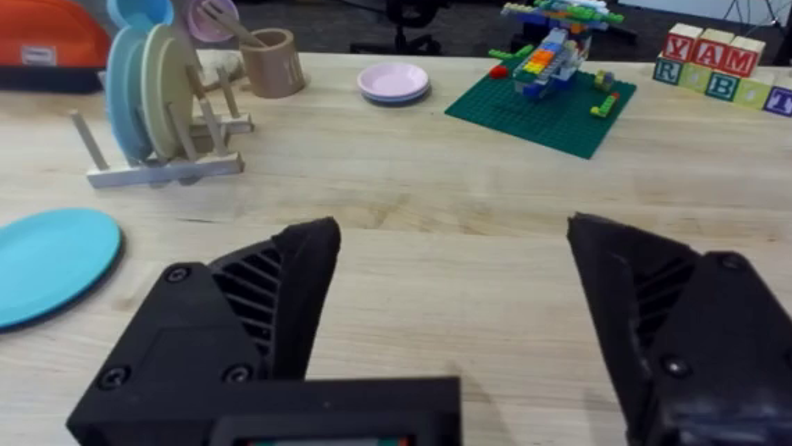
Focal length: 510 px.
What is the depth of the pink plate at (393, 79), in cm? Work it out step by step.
Real span ≈ 7.9 cm
Edges: (357, 80), (428, 80)
Span in pixels = 428 - 357 = 71 px
Distance = focal length · real span / span in pixels = 510 · 7.9 / 71 = 56.7 cm
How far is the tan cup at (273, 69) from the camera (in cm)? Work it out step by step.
Real span ≈ 7.8 cm
Edges: (263, 30), (280, 96)
Span in pixels = √((280 - 263)² + (96 - 30)²) = 68 px
Distance = focal length · real span / span in pixels = 510 · 7.8 / 68 = 58.5 cm
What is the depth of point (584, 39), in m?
0.523
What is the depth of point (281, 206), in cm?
42.9
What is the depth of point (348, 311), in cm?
34.5
